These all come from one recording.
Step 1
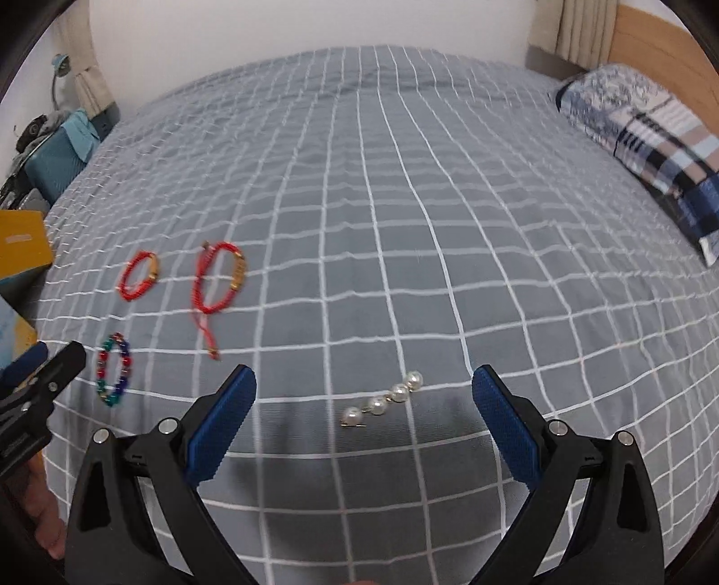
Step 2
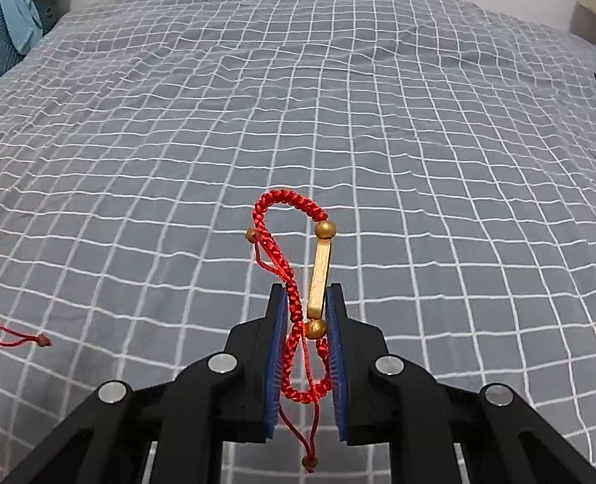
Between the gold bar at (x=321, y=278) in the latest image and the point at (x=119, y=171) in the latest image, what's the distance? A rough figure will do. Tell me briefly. Roughly 38 centimetres in a straight line.
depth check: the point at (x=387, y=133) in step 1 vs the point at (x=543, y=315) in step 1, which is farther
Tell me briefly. The more distant is the point at (x=387, y=133) in step 1.
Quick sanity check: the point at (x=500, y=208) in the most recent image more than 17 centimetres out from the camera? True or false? true
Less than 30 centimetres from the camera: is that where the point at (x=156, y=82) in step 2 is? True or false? false
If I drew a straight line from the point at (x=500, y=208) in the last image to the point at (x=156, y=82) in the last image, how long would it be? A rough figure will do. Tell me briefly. Roughly 60 centimetres in a straight line.
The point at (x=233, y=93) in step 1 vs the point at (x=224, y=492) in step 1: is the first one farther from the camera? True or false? true
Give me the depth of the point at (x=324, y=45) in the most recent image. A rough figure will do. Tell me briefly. 66 centimetres from the camera.
